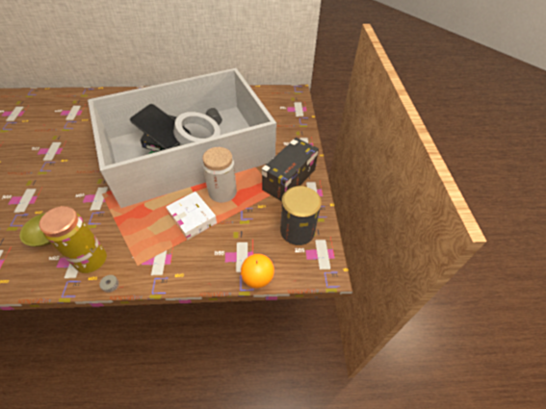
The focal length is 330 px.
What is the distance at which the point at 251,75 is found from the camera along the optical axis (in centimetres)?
105.1

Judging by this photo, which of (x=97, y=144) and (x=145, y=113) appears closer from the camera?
(x=97, y=144)

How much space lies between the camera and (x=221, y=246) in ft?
2.236

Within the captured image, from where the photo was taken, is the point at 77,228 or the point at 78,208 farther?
the point at 78,208

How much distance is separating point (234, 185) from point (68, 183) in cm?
40.4

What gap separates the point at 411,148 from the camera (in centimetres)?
66.7

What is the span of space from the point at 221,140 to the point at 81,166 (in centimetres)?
37.9

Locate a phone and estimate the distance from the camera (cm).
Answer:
(157, 126), 77.4 cm

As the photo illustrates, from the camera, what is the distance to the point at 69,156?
839 mm

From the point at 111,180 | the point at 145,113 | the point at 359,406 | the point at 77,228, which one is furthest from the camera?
the point at 359,406

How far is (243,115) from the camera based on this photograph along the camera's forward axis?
94.5 cm

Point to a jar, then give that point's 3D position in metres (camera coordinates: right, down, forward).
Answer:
(73, 239), at (-0.336, 0.058, 0.555)

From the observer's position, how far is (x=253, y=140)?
2.488 ft

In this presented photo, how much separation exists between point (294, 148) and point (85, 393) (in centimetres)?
113.7

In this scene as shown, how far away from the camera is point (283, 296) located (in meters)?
0.634

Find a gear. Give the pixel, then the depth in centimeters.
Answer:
[109, 283], 62.5 centimeters

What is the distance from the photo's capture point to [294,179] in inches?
28.83

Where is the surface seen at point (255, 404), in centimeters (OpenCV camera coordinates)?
(-6.1, 69.5, 115.3)

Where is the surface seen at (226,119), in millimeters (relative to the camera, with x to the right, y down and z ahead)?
(-132, -242, 938)

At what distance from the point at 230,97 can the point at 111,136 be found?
0.341 meters
